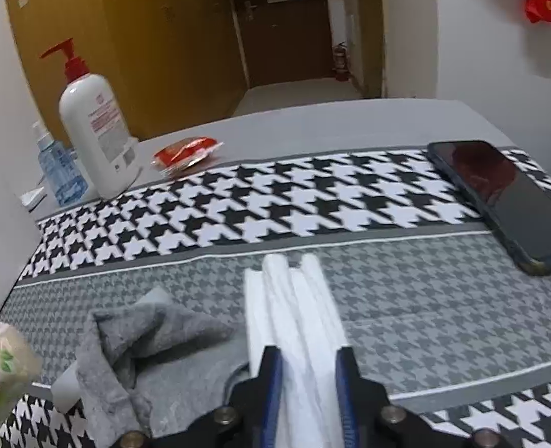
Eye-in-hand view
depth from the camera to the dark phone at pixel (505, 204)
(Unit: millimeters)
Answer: Around 185mm.
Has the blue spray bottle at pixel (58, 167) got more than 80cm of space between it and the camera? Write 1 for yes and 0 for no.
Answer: 0
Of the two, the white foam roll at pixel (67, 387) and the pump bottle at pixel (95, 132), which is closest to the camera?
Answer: The white foam roll is the nearer one.
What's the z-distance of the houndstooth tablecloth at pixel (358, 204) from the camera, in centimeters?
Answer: Roughly 23cm.
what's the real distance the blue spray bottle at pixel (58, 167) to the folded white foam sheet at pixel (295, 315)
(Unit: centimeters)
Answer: Around 39cm, point to point.
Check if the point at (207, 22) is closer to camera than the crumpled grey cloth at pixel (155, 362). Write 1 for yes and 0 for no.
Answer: 0
